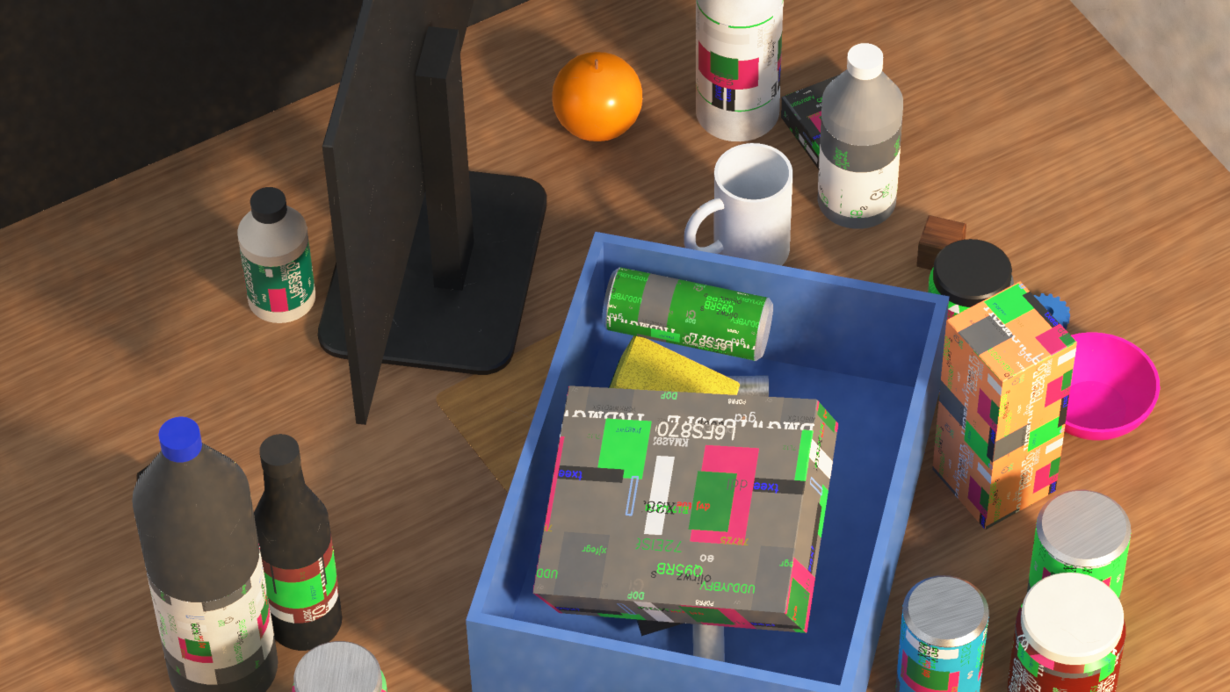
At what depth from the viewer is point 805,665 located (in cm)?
279.0

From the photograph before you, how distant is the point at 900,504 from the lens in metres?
2.766

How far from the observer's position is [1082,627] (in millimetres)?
2677

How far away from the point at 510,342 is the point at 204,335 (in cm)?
26.6

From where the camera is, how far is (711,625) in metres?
2.785

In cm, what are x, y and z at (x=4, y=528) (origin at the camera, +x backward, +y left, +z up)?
(-289.0, 50.4, -15.1)

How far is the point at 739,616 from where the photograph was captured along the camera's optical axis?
2.682m

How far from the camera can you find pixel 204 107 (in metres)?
3.121

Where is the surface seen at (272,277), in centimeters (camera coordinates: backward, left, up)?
(-297.1, 29.1, 5.8)

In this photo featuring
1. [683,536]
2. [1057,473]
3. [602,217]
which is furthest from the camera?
[602,217]

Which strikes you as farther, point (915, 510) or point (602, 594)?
point (915, 510)

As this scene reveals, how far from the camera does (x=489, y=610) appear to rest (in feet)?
8.924

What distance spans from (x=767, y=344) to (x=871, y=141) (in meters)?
0.196

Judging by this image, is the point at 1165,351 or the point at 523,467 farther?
the point at 1165,351

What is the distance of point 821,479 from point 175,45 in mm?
733

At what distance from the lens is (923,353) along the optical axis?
111.62 inches

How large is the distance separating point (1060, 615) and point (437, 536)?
528mm
